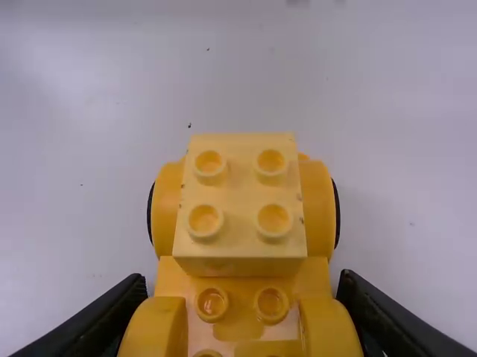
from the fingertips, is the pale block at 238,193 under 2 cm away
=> No
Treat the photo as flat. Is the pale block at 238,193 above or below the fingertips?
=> Above
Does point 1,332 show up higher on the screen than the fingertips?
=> No
